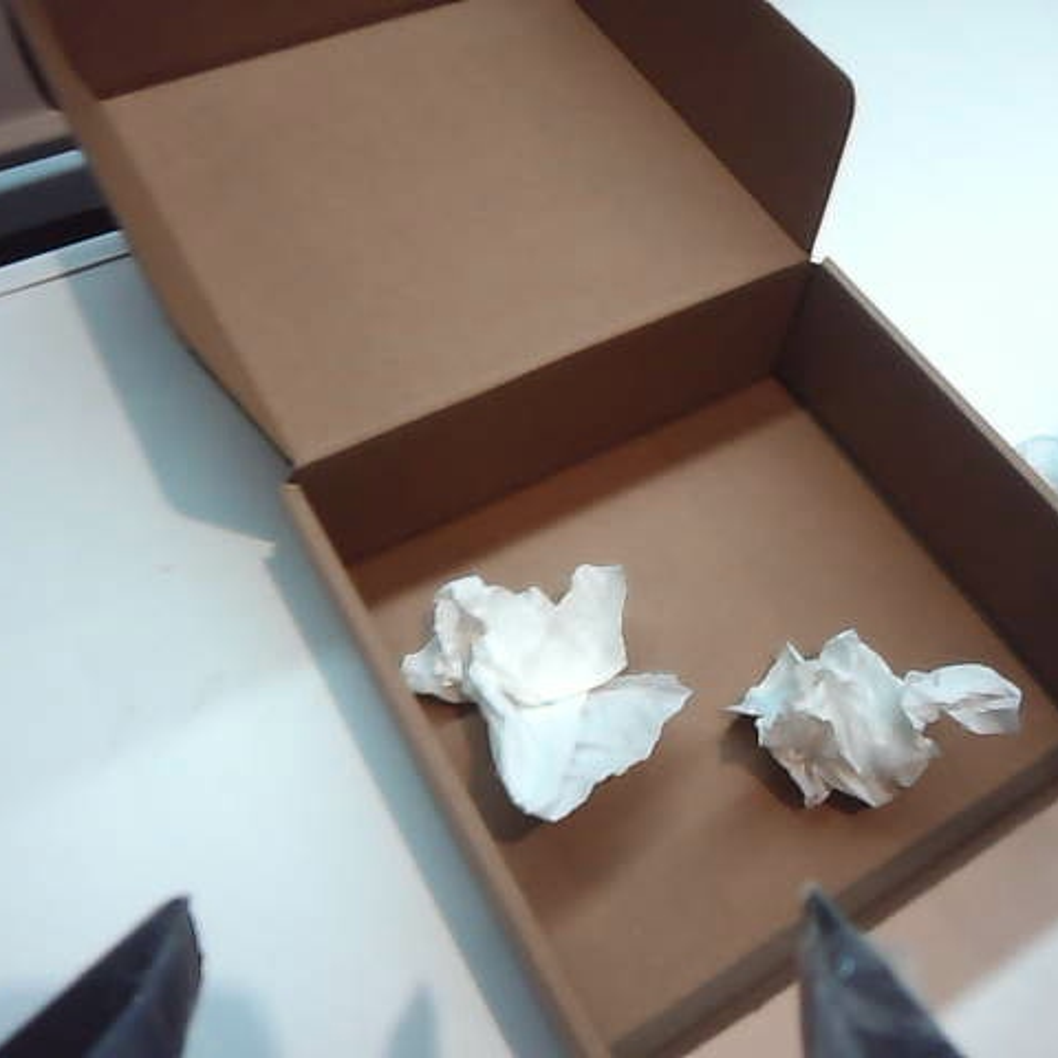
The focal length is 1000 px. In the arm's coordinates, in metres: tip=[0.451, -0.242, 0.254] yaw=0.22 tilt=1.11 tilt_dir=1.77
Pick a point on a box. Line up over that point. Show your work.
Box: at (479, 243)
Spot straight below the gripper: below the image
Error right in the image ~ -0.029 m
Error up in the image ~ 0.254 m
Image right, in the arm's axes = (cos(yaw), sin(yaw)) = (cos(0.22), sin(0.22)) = (0.976, 0.218)
Image up, in the arm's axes = (-sin(yaw), cos(yaw)) = (-0.218, 0.976)
Move = error right * image right + error up * image up = -0.029 * (0.976, 0.218) + 0.254 * (-0.218, 0.976) = (-0.084, 0.242) m
Goal = tip + move = (0.451, -0.242) + (-0.084, 0.242) = (0.367, 0.000) m
Distance to move = sqrt((-0.084)**2 + 0.242**2) = 0.256 m
Lined up before moving (within 0.02 m)? 0.256 >= 0.02, so no
